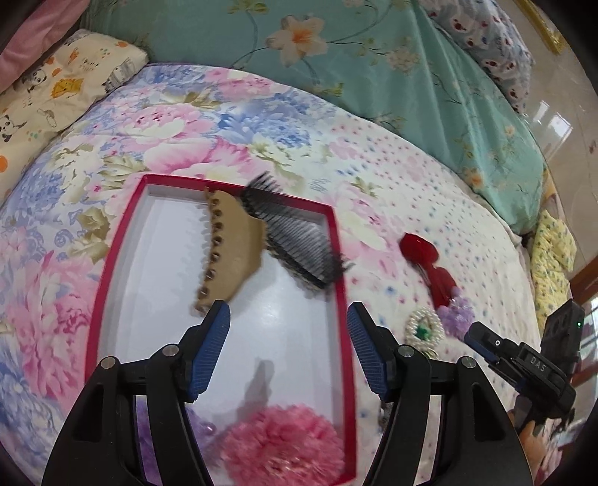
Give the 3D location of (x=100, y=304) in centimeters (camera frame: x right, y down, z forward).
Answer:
(-14.7, 4.6, 13.2)

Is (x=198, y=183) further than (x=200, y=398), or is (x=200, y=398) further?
(x=198, y=183)

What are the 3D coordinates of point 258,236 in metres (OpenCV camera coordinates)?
(-0.026, -0.008, 0.200)

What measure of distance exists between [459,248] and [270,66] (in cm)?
49.9

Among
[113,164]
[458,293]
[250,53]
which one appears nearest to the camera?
[113,164]

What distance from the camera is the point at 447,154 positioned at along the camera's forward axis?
17.60 inches

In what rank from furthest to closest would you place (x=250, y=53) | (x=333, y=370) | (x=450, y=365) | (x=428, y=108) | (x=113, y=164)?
(x=428, y=108) > (x=250, y=53) > (x=113, y=164) > (x=333, y=370) > (x=450, y=365)

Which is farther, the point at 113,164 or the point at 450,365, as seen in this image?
the point at 113,164

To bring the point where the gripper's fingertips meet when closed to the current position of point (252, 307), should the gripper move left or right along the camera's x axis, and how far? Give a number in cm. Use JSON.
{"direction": "left", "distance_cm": 3.2}

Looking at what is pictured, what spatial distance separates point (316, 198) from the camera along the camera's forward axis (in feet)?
0.964

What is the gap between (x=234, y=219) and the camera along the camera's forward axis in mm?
205

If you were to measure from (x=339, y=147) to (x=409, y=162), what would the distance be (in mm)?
184

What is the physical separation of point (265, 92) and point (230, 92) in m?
0.062

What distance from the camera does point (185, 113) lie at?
0.293 metres

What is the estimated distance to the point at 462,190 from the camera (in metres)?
0.499

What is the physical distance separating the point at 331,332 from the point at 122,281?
20.3cm

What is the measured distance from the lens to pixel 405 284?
0.280 meters

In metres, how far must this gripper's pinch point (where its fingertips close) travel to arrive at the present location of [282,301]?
0.081

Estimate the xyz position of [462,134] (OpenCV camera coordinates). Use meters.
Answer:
(0.414, -0.264, 0.384)

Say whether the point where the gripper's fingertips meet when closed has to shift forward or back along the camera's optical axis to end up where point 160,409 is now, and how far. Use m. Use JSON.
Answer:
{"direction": "back", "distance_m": 0.084}

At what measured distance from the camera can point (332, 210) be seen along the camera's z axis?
0.829 ft

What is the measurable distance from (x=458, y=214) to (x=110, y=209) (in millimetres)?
642

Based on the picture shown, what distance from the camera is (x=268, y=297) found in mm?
207

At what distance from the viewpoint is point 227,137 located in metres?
0.291

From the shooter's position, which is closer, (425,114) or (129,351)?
(129,351)

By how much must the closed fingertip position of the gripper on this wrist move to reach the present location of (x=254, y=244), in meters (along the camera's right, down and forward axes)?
(-0.029, -0.035, 0.064)

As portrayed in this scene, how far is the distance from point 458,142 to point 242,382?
632mm
